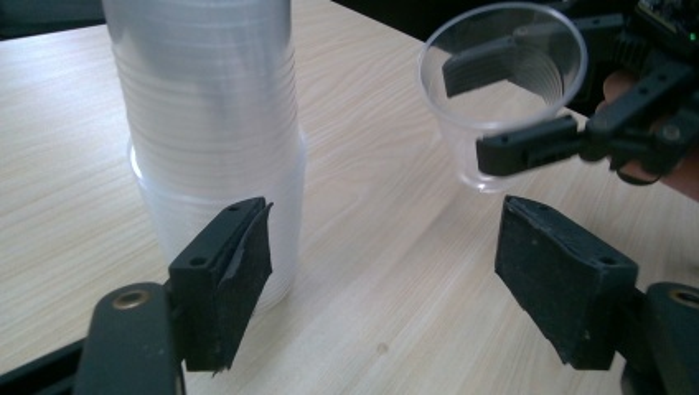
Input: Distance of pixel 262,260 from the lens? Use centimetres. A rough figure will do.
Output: 10 cm
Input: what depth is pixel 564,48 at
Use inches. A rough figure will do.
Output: 7 in
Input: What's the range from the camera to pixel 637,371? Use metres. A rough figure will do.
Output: 0.06 m
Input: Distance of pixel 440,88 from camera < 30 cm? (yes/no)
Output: yes
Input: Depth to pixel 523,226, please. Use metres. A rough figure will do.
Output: 0.09 m
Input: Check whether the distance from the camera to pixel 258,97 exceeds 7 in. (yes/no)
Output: no
